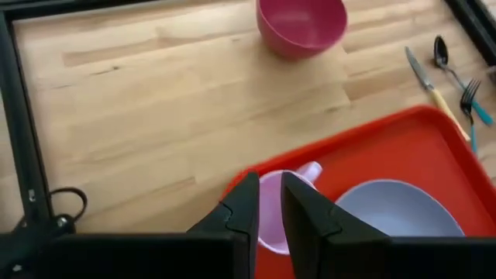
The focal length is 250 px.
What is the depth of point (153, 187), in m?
0.334
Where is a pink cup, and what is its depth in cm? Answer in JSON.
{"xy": [273, 240], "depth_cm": 26.7}
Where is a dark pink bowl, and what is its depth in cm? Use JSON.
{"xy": [302, 24], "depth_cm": 45.2}
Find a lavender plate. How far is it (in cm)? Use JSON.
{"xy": [384, 201], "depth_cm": 38.1}
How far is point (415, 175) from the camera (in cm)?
42.7
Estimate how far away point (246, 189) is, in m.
0.086
